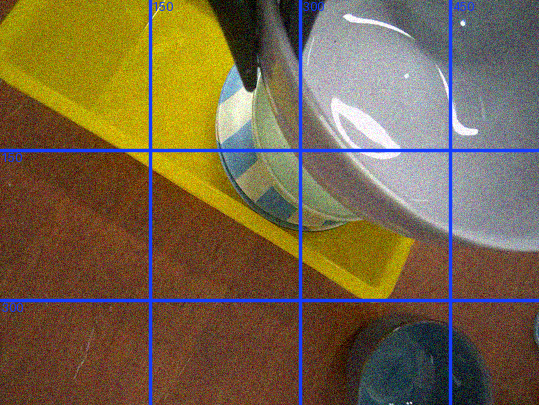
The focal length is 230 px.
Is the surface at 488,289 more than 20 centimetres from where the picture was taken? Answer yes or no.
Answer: yes
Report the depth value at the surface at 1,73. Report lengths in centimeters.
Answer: about 17.1 centimetres
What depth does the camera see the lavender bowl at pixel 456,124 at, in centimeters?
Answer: about 11.1 centimetres
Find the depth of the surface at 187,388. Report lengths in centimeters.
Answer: about 25.4 centimetres
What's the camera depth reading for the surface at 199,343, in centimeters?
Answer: about 26.0 centimetres
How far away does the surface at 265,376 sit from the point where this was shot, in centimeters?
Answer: about 26.4 centimetres
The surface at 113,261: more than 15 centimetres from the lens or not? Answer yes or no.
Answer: yes
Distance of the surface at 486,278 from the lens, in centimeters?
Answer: about 30.7 centimetres
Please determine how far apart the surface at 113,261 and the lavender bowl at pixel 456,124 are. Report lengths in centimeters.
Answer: about 32.2 centimetres
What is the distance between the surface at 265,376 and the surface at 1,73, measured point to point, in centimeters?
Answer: about 35.7 centimetres
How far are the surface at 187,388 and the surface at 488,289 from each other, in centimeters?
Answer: about 40.3 centimetres
